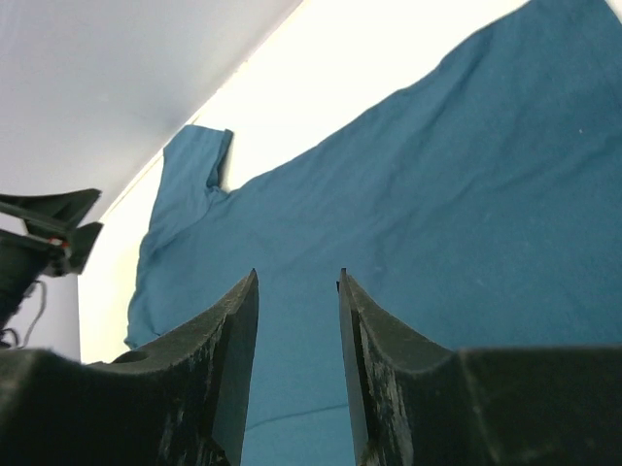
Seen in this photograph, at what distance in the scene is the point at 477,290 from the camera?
0.28 m

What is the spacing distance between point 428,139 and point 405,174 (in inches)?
1.33

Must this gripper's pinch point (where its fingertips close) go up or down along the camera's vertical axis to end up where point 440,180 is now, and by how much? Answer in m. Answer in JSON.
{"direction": "up", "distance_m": 0.064}

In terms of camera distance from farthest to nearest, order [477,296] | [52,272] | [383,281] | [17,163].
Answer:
[17,163], [52,272], [383,281], [477,296]

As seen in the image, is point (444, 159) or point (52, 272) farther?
point (52, 272)

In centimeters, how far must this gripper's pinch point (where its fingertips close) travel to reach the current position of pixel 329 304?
22.1

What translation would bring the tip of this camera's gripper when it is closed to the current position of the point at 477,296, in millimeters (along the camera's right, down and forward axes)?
(126, 25, 128)

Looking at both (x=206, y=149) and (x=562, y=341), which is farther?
(x=206, y=149)

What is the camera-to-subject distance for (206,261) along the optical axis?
506mm

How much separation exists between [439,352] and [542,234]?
22.1 cm

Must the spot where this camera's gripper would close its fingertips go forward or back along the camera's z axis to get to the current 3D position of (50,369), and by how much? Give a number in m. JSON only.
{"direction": "back", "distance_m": 0.112}

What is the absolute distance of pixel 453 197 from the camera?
0.980ft

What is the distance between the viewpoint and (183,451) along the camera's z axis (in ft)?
0.23

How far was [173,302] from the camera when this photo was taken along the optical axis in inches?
21.56

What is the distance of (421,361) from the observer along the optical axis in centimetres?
7.0

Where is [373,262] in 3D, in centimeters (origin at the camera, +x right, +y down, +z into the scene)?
(5.3, 2.4, 33.9)

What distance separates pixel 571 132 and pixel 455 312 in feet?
0.48

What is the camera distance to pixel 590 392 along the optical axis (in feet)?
0.10

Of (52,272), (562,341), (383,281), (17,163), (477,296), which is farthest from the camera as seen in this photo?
(17,163)

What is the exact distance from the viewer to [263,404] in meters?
0.41

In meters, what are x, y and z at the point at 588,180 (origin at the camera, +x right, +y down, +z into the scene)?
(0.176, -0.035, 0.241)

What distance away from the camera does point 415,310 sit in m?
0.31

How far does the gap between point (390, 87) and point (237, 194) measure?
0.22 metres

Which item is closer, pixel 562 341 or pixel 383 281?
pixel 562 341

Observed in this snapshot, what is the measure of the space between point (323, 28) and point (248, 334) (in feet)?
1.29

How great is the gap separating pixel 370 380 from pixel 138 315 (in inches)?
24.35

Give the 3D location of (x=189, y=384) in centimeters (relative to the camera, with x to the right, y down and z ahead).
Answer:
(-2.2, 2.7, 6.7)
